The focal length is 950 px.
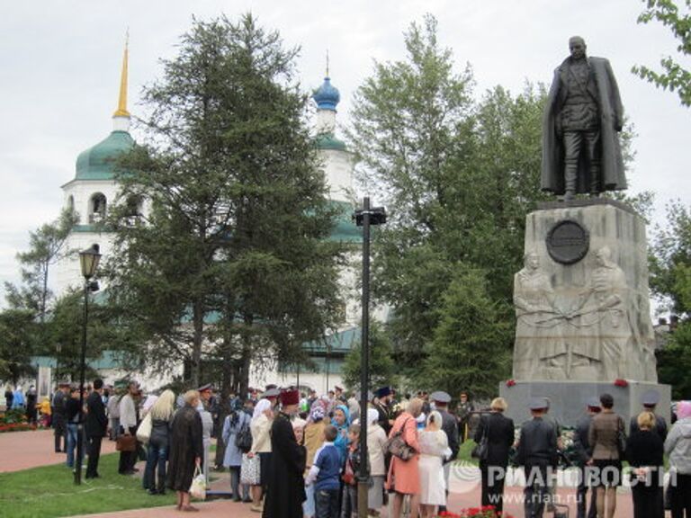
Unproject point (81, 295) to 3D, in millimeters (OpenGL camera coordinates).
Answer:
(-6484, -895, -23422)

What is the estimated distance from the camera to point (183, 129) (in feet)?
72.8

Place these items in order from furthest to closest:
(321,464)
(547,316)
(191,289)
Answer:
(191,289), (547,316), (321,464)

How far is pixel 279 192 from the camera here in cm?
2098

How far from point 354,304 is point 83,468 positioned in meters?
24.0

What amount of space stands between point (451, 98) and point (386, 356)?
37.9 feet

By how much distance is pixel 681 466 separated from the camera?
1043 centimetres

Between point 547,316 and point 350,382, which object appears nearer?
point 547,316

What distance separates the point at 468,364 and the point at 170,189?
571 inches

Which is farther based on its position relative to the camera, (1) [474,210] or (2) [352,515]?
(1) [474,210]

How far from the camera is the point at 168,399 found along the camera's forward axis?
16.2 metres

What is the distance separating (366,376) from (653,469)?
11.0 feet

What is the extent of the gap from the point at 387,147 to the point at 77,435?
2474 centimetres

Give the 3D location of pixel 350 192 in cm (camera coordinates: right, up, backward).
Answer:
(21, 286, -4066)

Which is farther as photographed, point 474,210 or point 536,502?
point 474,210

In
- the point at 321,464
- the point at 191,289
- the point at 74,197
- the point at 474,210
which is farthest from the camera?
the point at 74,197

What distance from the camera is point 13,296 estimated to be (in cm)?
6141

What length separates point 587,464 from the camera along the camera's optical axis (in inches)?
460

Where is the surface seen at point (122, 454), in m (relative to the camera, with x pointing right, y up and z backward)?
(-4.44, -3.90, -19.00)

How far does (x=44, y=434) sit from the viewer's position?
32656 mm

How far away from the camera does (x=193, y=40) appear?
22.4 m

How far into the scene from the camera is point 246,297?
70.9 feet

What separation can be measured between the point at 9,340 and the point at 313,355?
2167 centimetres
